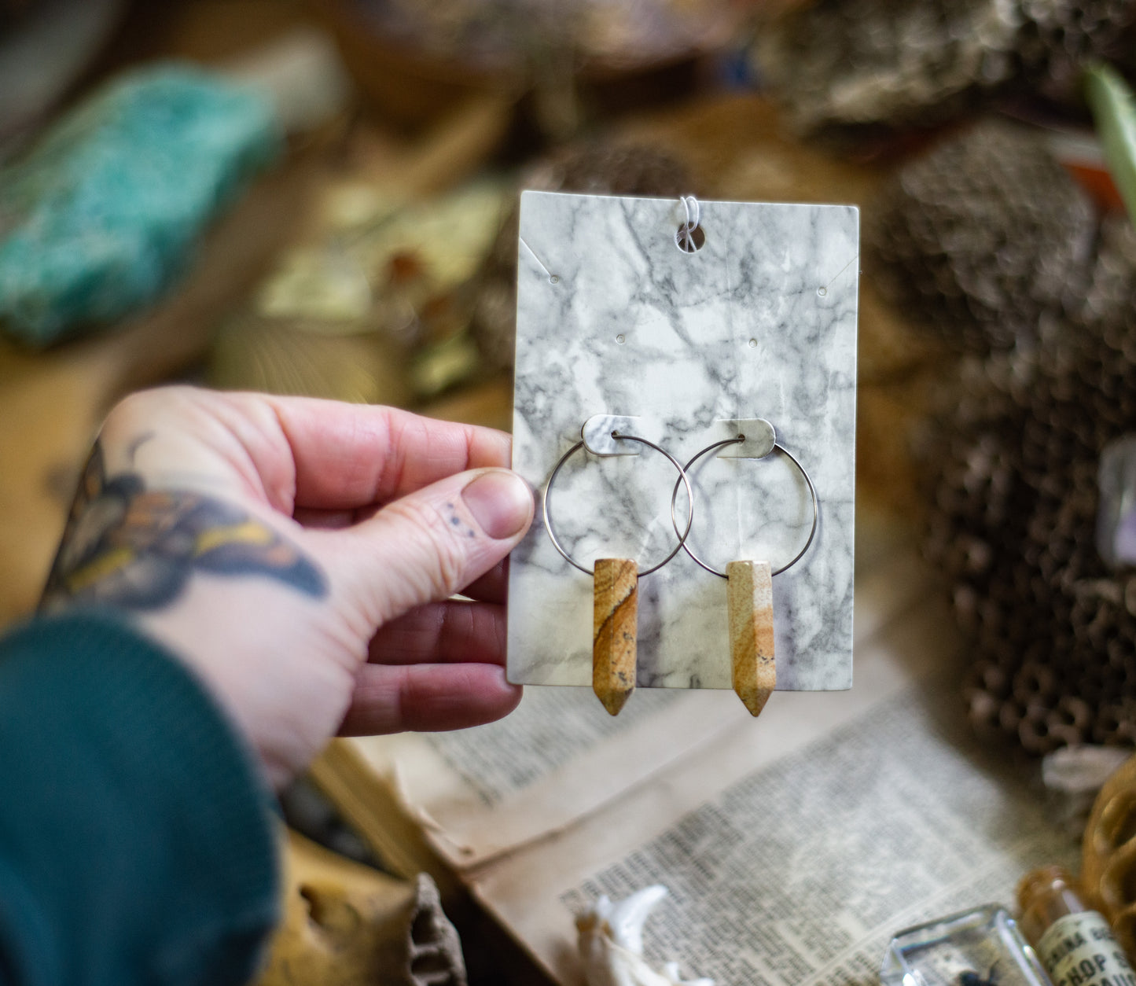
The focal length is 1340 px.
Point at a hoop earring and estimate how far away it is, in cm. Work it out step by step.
Position in the image: (752, 584)
Edges: (750, 713), (757, 418)
Size in pixels = sqrt((757 - 750)^2 + (713 - 418)^2) = 295 px
True size ≈ 6.8 cm
Depth = focal length * true size / size in pixels = 1340 * 6.8 / 295 = 30.9 cm
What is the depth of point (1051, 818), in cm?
37.0
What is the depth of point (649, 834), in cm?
37.1
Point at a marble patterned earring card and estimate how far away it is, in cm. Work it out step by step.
Position in the image: (685, 403)
Edges: (678, 202), (685, 686)
Size in pixels = sqrt((685 - 678)^2 + (686 - 202)^2) = 484 px
True size ≈ 11.7 cm
Depth = focal length * true size / size in pixels = 1340 * 11.7 / 484 = 32.4 cm
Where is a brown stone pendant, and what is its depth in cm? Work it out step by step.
Position in the image: (615, 630)
Edges: (612, 715), (617, 558)
Size in pixels = sqrt((617 - 612)^2 + (715 - 558)^2) = 157 px
True size ≈ 3.6 cm
Depth = focal length * true size / size in pixels = 1340 * 3.6 / 157 = 30.7 cm
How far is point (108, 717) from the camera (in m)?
0.248
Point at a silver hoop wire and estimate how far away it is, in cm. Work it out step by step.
Position in the image: (810, 493)
Edges: (671, 493), (819, 517)
Size in pixels = sqrt((819 - 671)^2 + (517 - 493)^2) = 150 px
True size ≈ 3.6 cm
Depth = focal length * true size / size in pixels = 1340 * 3.6 / 150 = 32.2 cm
